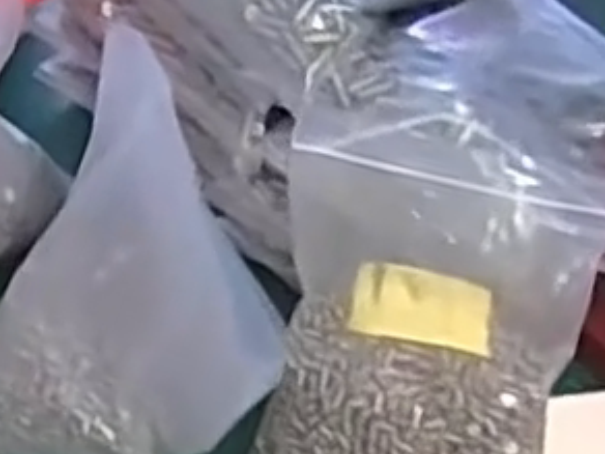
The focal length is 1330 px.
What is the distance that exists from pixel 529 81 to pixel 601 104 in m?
0.06

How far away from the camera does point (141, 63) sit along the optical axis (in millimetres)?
591

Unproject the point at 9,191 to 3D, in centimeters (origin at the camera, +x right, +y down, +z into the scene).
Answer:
(-15.6, -1.9, 70.2)

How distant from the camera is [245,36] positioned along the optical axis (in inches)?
26.84

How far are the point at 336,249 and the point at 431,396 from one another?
0.09 metres

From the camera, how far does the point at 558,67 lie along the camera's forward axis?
2.310 ft

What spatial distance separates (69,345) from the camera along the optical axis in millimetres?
637

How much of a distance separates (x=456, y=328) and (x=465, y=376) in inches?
0.98

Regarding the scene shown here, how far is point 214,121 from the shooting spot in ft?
2.43

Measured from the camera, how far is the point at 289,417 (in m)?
0.63

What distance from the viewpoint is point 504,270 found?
65.8 cm

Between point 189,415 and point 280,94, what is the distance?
0.567 feet

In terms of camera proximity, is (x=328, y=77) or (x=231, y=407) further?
(x=328, y=77)

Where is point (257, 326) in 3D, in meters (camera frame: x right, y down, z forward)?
(-0.019, 0.042, 0.555)

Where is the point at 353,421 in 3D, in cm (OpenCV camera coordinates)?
(2.3, 8.9, 61.0)

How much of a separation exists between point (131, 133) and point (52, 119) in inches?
10.91

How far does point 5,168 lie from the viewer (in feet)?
2.29

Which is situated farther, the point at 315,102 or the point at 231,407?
the point at 315,102

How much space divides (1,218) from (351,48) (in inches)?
8.13

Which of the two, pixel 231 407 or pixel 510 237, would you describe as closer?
pixel 231 407

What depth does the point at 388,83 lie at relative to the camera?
0.68 m
